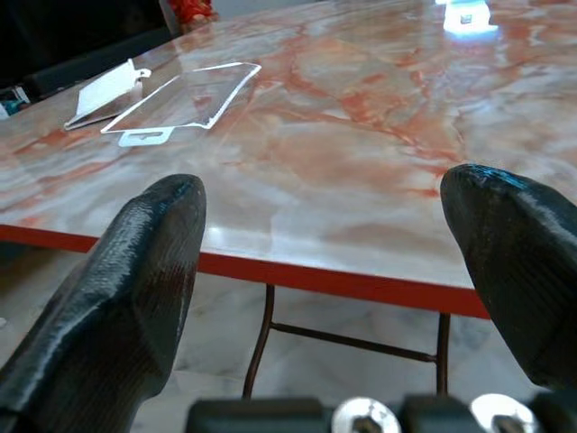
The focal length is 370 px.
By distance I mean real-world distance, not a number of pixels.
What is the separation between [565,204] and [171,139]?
0.31 metres

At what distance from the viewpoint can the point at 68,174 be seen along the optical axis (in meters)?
0.32

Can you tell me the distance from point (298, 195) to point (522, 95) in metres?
0.19

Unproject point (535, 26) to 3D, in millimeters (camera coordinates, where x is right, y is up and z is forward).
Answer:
(276, 202, 403)

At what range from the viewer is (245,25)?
0.80 meters

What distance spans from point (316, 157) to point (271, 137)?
2.18 inches

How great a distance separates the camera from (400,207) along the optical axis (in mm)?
196

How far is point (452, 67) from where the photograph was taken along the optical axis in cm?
34.6

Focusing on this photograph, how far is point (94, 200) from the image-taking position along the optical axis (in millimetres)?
267

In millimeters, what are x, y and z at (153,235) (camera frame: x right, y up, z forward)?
(-23, -5, 65)

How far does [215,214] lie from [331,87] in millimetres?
207

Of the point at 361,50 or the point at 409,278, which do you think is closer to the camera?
the point at 409,278

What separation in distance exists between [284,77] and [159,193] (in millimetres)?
373

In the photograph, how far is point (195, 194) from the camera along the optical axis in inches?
3.57

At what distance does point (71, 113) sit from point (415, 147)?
44.6 centimetres

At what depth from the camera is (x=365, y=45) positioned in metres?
0.47

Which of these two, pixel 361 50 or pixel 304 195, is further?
pixel 361 50

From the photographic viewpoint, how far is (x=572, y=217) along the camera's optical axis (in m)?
0.06

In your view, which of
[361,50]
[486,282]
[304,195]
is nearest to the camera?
[486,282]

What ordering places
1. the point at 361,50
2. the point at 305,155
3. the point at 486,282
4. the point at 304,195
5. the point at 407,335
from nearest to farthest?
the point at 486,282 → the point at 304,195 → the point at 305,155 → the point at 361,50 → the point at 407,335

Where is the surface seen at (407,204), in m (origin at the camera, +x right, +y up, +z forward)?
(0.065, 0.003, 0.197)

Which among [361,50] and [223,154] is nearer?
[223,154]

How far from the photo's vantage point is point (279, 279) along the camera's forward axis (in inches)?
7.31
